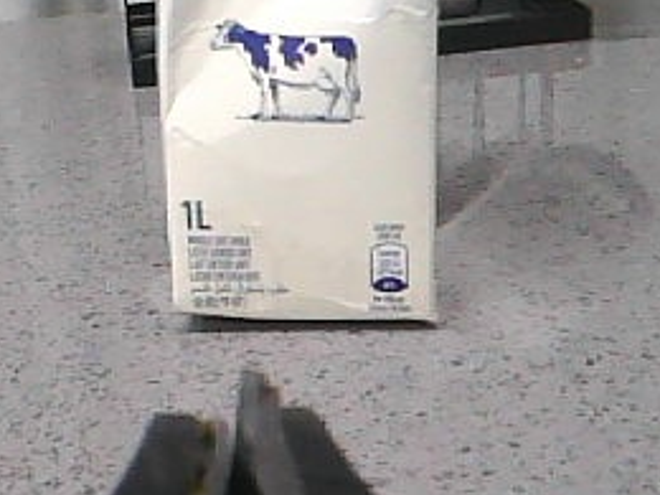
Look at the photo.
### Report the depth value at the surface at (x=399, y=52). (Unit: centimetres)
31.5 cm or so.

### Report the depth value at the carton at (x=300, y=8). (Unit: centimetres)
Estimated at 31.4 cm.

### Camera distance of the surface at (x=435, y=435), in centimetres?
Roughly 29.8 cm.

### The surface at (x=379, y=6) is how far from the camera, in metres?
It's roughly 0.311 m from the lens.

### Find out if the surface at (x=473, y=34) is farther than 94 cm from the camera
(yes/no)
no

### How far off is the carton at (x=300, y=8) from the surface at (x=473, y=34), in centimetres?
Roughly 31.4 cm in a straight line.

